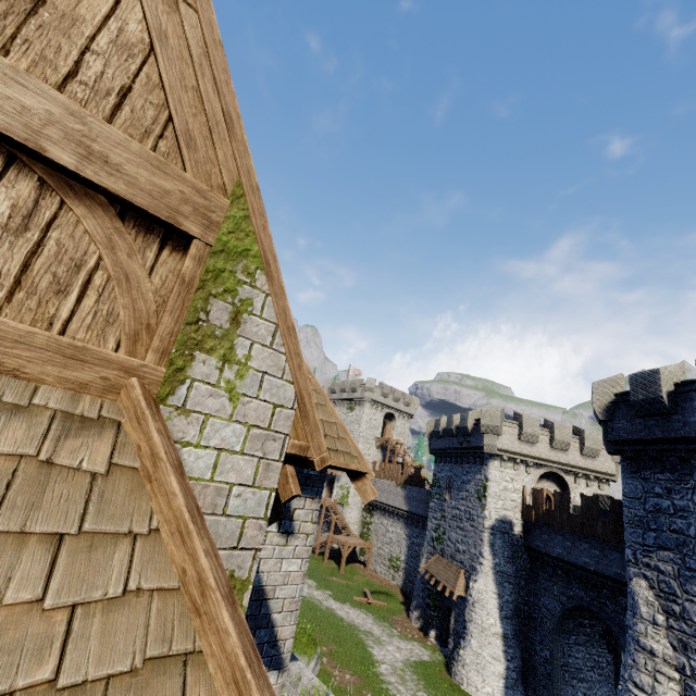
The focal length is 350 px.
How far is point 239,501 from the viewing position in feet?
7.33

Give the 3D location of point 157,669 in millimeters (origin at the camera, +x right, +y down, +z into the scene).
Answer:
(-748, 1259, 1363)

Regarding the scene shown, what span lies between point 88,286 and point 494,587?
27.8 m

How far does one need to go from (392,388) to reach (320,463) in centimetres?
5122

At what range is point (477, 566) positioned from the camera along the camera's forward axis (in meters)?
23.4

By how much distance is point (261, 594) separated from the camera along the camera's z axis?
5.27 meters

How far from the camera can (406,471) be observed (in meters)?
41.5

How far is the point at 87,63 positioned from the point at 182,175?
0.78m

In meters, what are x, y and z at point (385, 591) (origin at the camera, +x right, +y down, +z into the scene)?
(3.76, 24.38, 34.91)

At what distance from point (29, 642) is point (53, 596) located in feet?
0.42

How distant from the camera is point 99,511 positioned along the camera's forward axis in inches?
60.4

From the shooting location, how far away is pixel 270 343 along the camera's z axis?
2.52 metres

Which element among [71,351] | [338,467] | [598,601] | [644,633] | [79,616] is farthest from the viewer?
[598,601]

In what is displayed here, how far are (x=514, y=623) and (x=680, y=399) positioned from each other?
17952 millimetres

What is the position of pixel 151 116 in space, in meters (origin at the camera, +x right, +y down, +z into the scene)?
(-1.29, -1.52, 2.29)

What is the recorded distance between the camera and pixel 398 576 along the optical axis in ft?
121

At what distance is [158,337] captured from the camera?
6.77 ft

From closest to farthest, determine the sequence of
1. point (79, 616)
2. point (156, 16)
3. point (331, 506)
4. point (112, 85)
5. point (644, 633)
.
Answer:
1. point (79, 616)
2. point (112, 85)
3. point (156, 16)
4. point (644, 633)
5. point (331, 506)

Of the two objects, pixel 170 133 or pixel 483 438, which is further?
pixel 483 438

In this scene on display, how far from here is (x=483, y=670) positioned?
20641mm

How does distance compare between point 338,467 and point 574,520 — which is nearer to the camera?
point 338,467

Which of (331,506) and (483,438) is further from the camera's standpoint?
(331,506)

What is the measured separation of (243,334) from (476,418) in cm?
2817
